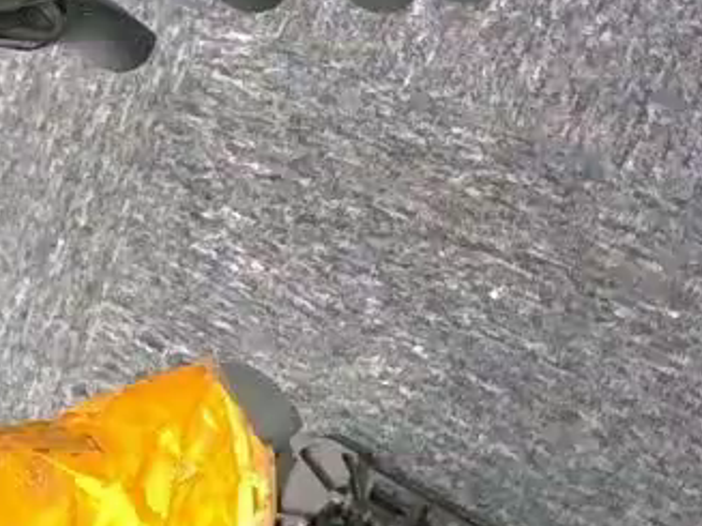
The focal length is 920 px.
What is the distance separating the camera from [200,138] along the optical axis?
74.3 cm

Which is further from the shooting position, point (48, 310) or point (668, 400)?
point (48, 310)

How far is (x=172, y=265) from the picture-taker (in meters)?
0.758

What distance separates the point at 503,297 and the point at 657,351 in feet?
0.342

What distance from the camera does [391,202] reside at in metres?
0.676

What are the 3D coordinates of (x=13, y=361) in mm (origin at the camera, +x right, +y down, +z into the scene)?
(-316, 93, 839)

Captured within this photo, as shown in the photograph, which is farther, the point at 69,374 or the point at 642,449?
the point at 69,374

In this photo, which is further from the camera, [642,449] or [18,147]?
[18,147]

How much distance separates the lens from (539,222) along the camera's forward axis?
2.072 feet

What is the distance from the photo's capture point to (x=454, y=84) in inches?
25.76

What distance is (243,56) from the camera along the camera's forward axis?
72.3 cm

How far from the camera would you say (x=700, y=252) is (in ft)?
1.937

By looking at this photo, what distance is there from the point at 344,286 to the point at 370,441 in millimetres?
116

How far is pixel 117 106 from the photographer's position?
2.550 ft

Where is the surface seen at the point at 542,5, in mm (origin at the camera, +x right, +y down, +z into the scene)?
(127, -173, 627)

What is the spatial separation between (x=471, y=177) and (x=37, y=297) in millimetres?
417

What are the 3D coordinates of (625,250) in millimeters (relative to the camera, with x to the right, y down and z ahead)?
(175, -9, 609)

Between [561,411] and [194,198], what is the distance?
33.0 centimetres

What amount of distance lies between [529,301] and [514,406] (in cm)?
7.3

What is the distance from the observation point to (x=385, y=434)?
68.3cm

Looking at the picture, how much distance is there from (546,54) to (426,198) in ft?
0.416
